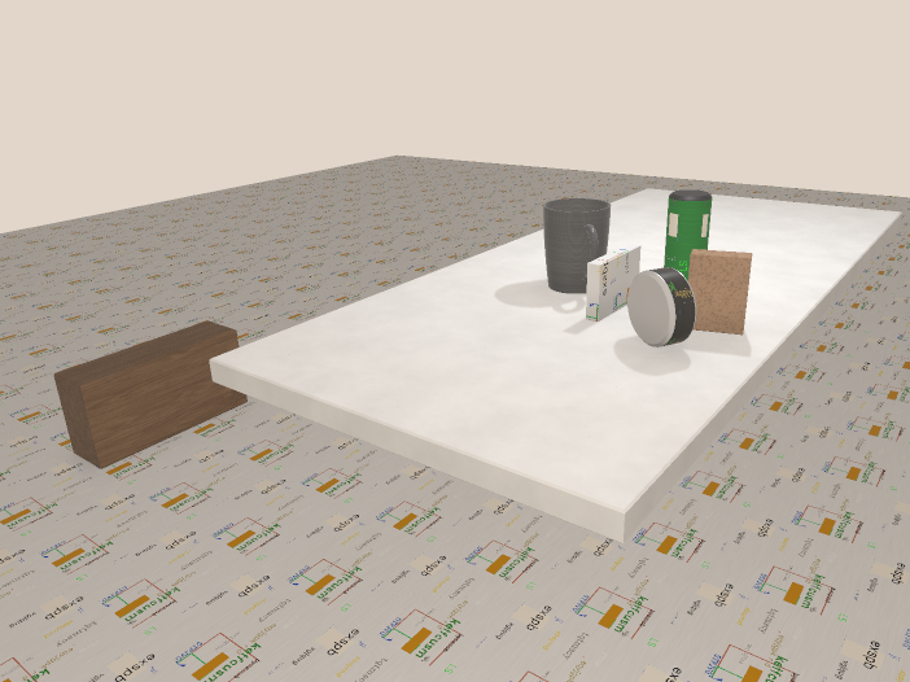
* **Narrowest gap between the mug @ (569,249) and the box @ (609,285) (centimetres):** 1.8
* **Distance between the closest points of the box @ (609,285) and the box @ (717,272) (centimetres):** 8.8
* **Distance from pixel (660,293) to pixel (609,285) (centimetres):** 12.3
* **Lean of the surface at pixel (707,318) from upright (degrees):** 0
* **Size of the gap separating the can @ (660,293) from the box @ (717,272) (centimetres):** 3.4
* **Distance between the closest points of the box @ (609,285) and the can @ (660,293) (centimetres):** 4.5
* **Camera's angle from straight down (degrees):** 68
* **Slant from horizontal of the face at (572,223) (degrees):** 89
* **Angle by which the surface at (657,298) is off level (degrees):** 90
